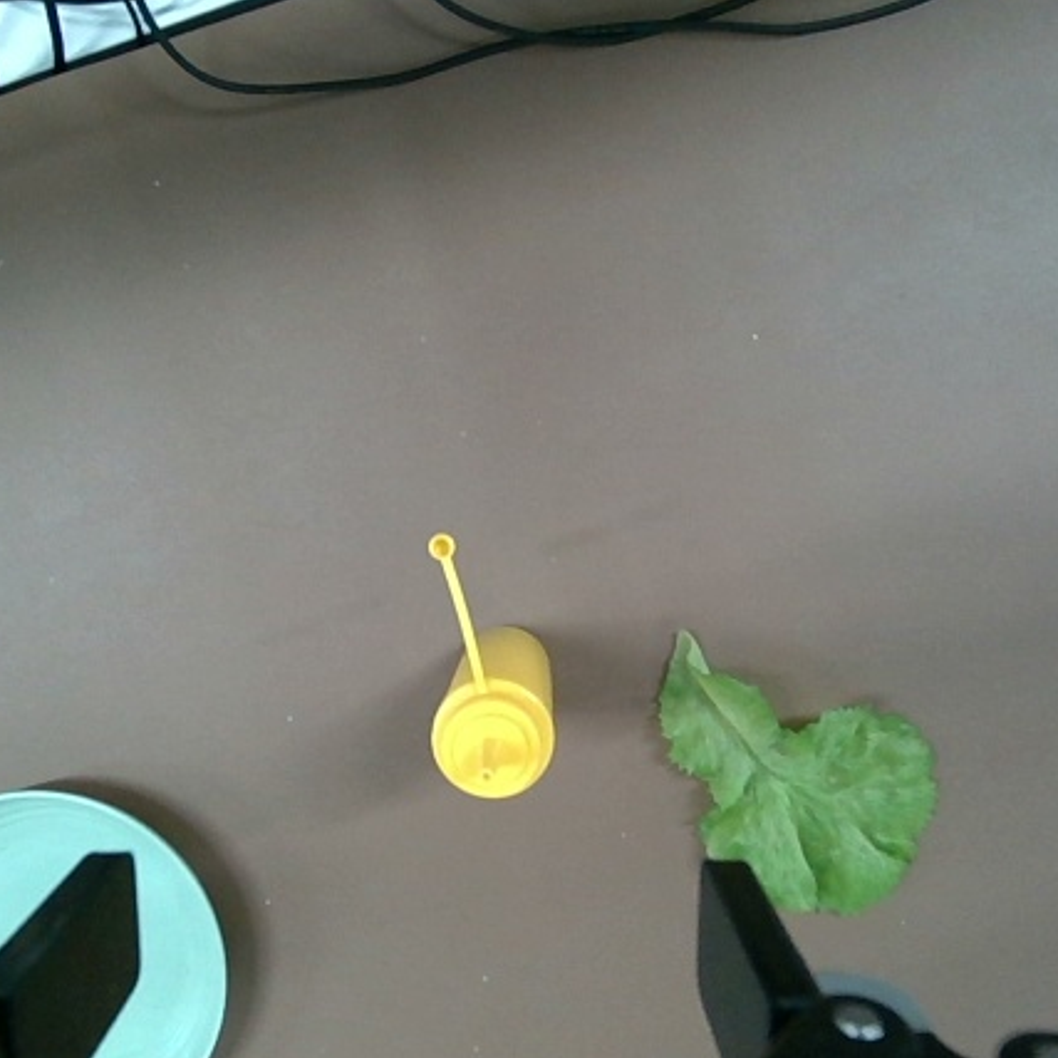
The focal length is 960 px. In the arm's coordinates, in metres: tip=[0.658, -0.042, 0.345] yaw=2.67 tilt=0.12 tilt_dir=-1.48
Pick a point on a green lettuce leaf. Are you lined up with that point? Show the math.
Green lettuce leaf: pixel (806, 791)
Going straight down, the gripper lands at: (494, 675)
Error right in the picture ≈ 0.155 m
Error up in the picture ≈ -0.079 m
Picture right, in the arm's axes = (cos(yaw), sin(yaw)) = (cos(2.67), sin(2.67)) = (-0.891, 0.454)
Picture up, in the arm's axes = (-sin(yaw), cos(yaw)) = (-0.454, -0.891)
Move = error right × picture right + error up × picture up = 0.155 × (-0.891, 0.454) + (-0.079) × (-0.454, -0.891) = (-0.102, 0.141) m
Target = tip + move = (0.658, -0.042) + (-0.102, 0.141) = (0.556, 0.099) m
Length of the move = √((-0.102)² + 0.141²) = 0.174 m
Lined up (within 0.02 m)? 0.174 ≥ 0.02, so no
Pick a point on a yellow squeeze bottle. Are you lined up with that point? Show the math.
Yellow squeeze bottle: pixel (491, 722)
Going straight down, the gripper lands at: (494, 675)
Error right in the picture ≈ 0.001 m
Error up in the picture ≈ -0.014 m
Picture right, in the arm's axes = (cos(yaw), sin(yaw)) = (cos(2.67), sin(2.67)) = (-0.891, 0.454)
Picture up, in the arm's axes = (-sin(yaw), cos(yaw)) = (-0.454, -0.891)
Move = error right × picture right + error up × picture up = 0.001 × (-0.891, 0.454) + (-0.014) × (-0.454, -0.891) = (0.005, 0.013) m
Target = tip + move = (0.658, -0.042) + (0.005, 0.013) = (0.663, -0.029) m
Length of the move = √(0.005² + 0.013²) = 0.014 m
Lined up (within 0.02 m)? 0.014 < 0.02, so yes
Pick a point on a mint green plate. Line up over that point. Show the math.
Mint green plate: pixel (172, 989)
Going straight down, the gripper lands at: (494, 675)
Error right in the picture ≈ -0.184 m
Error up in the picture ≈ -0.195 m
Picture right, in the arm's axes = (cos(yaw), sin(yaw)) = (cos(2.67), sin(2.67)) = (-0.891, 0.454)
Picture up, in the arm's axes = (-sin(yaw), cos(yaw)) = (-0.454, -0.891)
Move = error right × picture right + error up × picture up = -0.184 × (-0.891, 0.454) + (-0.195) × (-0.454, -0.891) = (0.252, 0.090) m
Target = tip + move = (0.658, -0.042) + (0.252, 0.090) = (0.910, 0.048) m
Length of the move = √(0.252² + 0.090²) = 0.268 m
Lined up before the move (within 0.02 m)? 0.268 ≥ 0.02, so no
